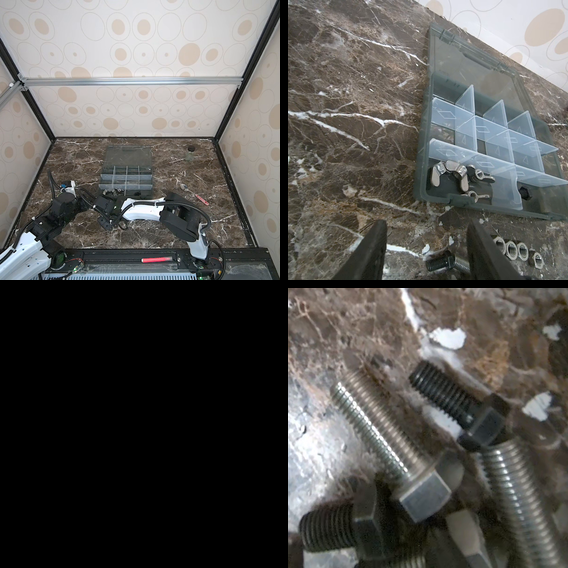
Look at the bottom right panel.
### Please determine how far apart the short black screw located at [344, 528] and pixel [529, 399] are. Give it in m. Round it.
0.08m

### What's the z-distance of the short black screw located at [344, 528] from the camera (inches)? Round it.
4in

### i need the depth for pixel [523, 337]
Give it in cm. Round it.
11cm

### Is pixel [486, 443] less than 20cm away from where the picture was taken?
yes

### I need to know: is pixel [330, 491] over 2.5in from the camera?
yes

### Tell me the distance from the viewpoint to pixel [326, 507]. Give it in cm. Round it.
12cm

